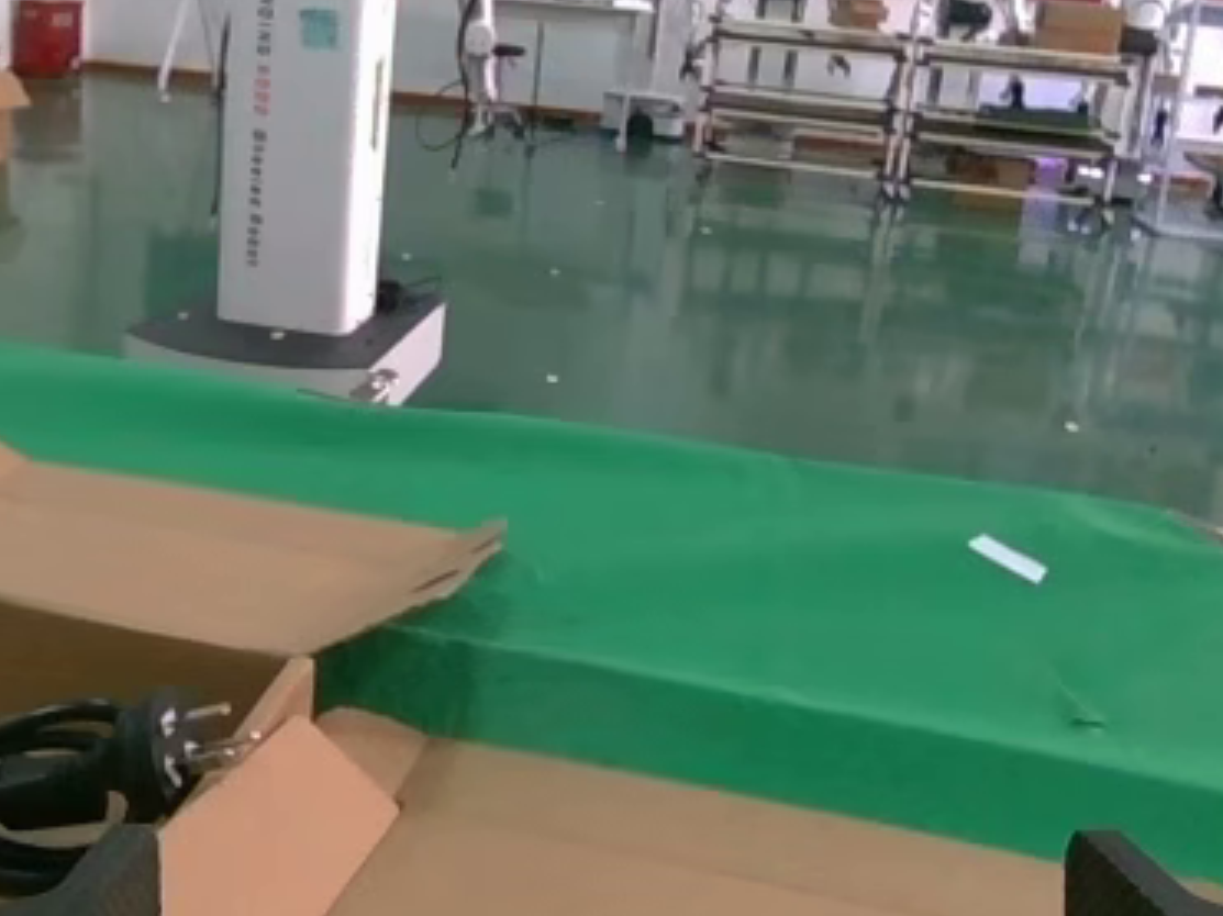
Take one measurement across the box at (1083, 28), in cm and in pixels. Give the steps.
Real size ≈ 36.9 cm
Opposite edges: (1035, 24), (1123, 32)
Size in pixels = sqrt((1123 - 1035)^2 + (32 - 24)^2) = 88 px
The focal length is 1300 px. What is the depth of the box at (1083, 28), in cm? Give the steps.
Depth = focal length * real size / size in pixels = 1300 * 36.9 / 88 = 545.1 cm
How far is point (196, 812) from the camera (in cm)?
33.9
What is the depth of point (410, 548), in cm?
62.0
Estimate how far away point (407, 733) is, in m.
0.484
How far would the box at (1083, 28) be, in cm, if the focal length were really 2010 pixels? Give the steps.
Depth = focal length * real size / size in pixels = 2010 * 36.9 / 88 = 842.8 cm
